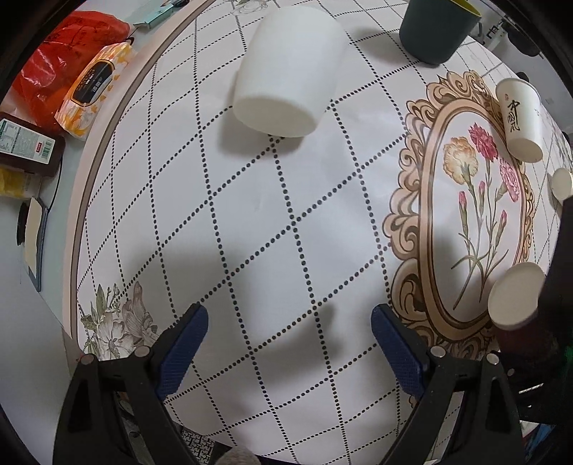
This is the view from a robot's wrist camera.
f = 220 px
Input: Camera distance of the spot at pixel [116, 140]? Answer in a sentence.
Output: The camera is separated from the spot at pixel [116, 140] by 208 mm.
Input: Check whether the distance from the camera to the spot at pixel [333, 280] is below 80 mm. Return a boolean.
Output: False
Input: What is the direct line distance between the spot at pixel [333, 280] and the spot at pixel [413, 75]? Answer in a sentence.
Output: The distance of the spot at pixel [333, 280] from the spot at pixel [413, 75] is about 274 mm.
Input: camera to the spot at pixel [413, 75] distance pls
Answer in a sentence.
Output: The spot at pixel [413, 75] appears at a camera distance of 183 mm.
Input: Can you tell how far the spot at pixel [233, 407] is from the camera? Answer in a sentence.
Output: The camera is separated from the spot at pixel [233, 407] by 193 mm.
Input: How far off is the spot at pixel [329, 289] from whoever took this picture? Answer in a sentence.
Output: The distance from the camera to the spot at pixel [329, 289] is 189 mm.
